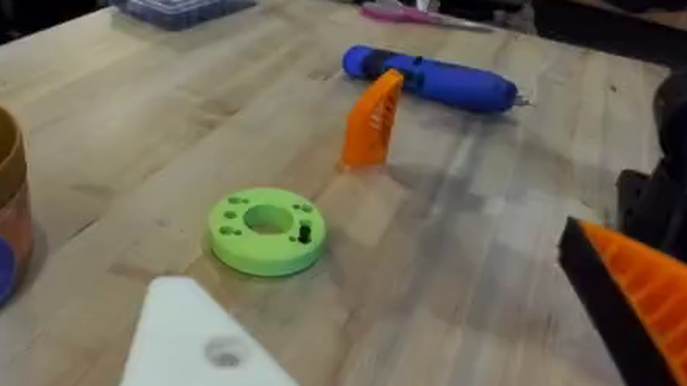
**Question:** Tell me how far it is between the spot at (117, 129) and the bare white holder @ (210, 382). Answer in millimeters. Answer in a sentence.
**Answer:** I'd say 486 mm.

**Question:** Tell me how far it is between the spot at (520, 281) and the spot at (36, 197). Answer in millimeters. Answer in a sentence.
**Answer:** I'd say 382 mm.

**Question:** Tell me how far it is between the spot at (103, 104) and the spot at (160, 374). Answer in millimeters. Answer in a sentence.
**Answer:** I'd say 532 mm.

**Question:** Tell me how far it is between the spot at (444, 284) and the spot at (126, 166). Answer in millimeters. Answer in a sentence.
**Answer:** I'd say 286 mm.

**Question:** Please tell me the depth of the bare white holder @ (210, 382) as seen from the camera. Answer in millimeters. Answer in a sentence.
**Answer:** I'd estimate 97 mm.

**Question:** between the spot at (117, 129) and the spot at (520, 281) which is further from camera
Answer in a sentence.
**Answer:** The spot at (117, 129) is deeper.

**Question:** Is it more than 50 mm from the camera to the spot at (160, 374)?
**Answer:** Yes.

